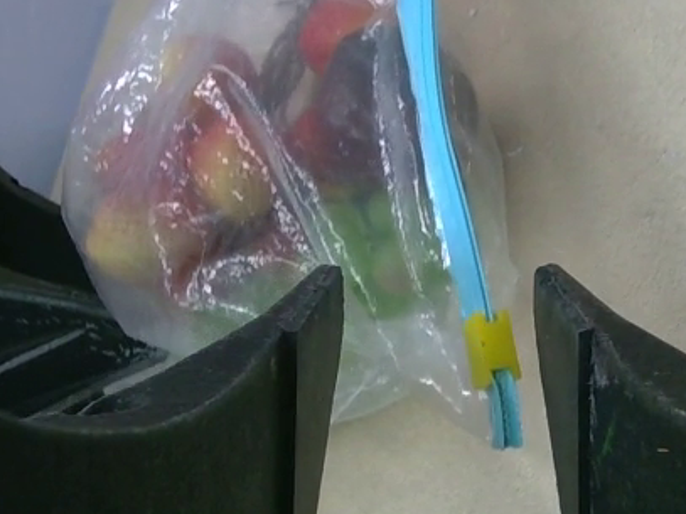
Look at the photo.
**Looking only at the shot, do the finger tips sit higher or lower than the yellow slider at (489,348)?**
In the shot, the finger tips appear higher than the yellow slider at (489,348).

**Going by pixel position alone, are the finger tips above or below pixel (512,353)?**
The finger tips appear above pixel (512,353) in the 2D image.

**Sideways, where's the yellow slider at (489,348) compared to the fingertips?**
I'd say 0.4 in to the right.

